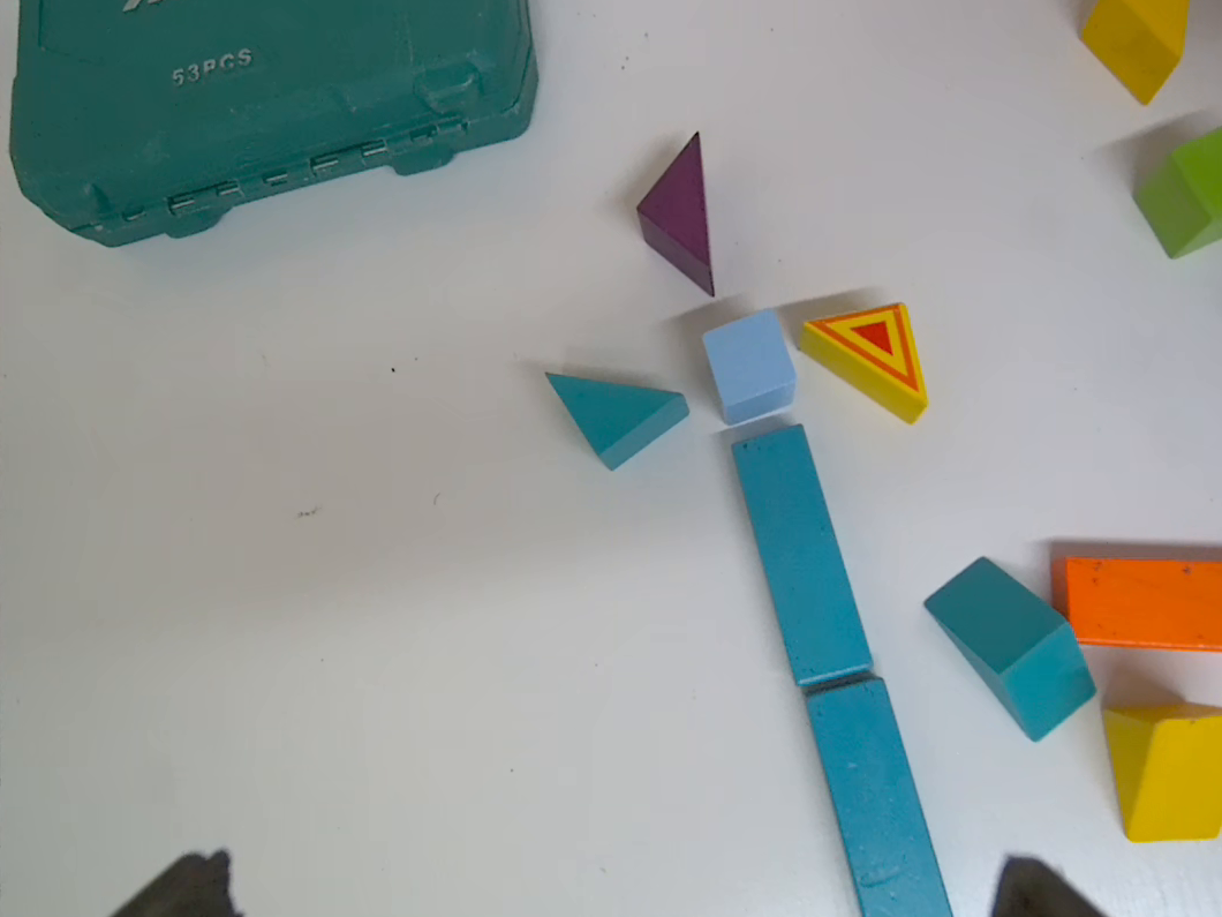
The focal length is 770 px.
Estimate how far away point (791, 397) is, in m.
0.31
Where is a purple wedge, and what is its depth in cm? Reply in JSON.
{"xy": [681, 212], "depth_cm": 31.4}
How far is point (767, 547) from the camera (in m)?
0.30
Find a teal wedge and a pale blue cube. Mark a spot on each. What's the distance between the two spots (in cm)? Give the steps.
Teal wedge: at (616, 411), depth ~ 30.3 cm
Pale blue cube: at (749, 365), depth ~ 29.5 cm
Offset across the image ~ 5.3 cm
Depth offset = 30.3 - 29.5 = 0.8 cm
Total distance = sqrt(offset across the image**2 + depth offset**2) = sqrt(5.3**2 + 0.8**2) = 5.4 cm
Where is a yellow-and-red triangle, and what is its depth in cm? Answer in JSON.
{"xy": [880, 351], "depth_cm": 28.9}
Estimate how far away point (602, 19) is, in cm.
37.5
